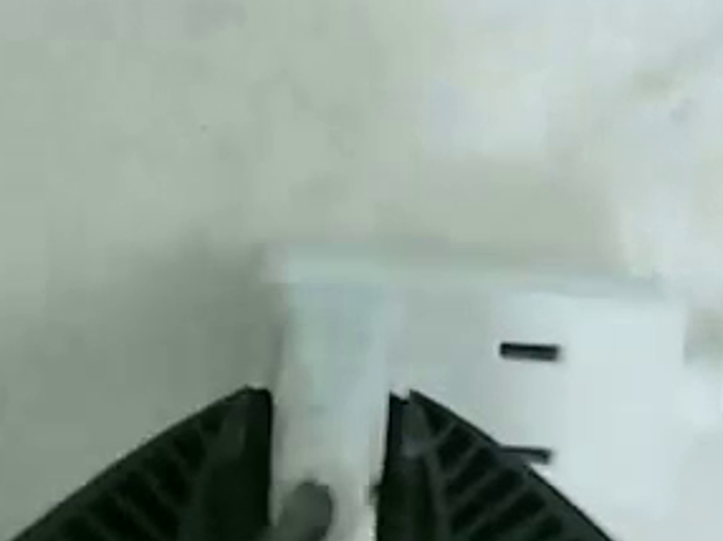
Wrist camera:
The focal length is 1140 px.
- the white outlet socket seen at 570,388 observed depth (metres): 0.13
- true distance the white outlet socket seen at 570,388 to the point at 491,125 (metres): 0.03
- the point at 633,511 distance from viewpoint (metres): 0.14
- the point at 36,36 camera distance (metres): 0.14
